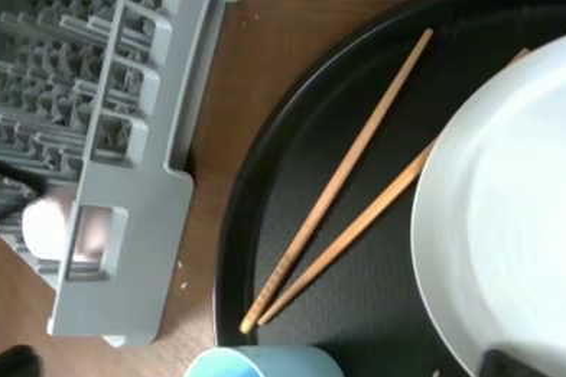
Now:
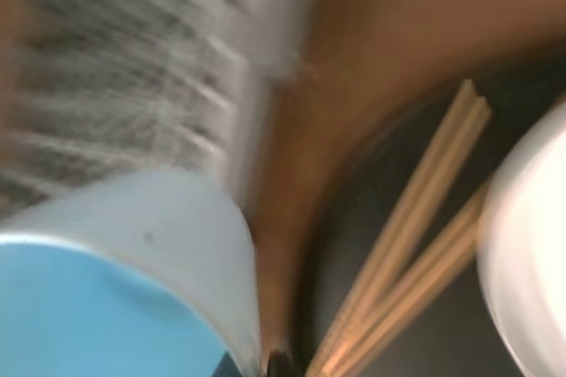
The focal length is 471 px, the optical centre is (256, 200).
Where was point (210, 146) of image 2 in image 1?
[144, 75]
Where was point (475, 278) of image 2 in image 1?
[401, 228]
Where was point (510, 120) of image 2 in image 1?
[453, 60]
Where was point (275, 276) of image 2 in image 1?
[211, 218]
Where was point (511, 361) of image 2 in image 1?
[426, 315]
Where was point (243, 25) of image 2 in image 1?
out of view
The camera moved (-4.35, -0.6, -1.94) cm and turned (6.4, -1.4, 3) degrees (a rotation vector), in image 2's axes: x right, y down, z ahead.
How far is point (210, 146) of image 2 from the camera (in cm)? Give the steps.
In image 1: (144, 75)
Lens distortion: small
Corrected for the turn = (144, 75) rotated by (-6.4, 1.4, -3) degrees = (154, 136)
Shift in x = 154 − 210 = -56 px
Pixels from centre = 154 − 256 = -102 px
Depth = (focal length × move right − pixels from centre × move ahead) / shift = (471 × (-4.35) − (-102) × (-1.94)) / (-56) = (-2048.85 − 197.88) / (-56) = -2246.73 / (-56) = 40.1 cm
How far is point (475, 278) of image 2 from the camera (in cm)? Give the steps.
In image 1: (401, 228)
Lens distortion: small
Corrected for the turn = (401, 228) rotated by (-6.4, 1.4, -3) degrees = (418, 274)
Shift in x = 418 − 475 = -57 px
Pixels from centre = 418 − 256 = 162 px
Depth = (focal length × move right − pixels from centre × move ahead) / shift = (471 × (-4.35) − 162 × (-1.94)) / (-57) = (-2048.85 − (-314.28)) / (-57) = -1734.57 / (-57) = 30.4 cm
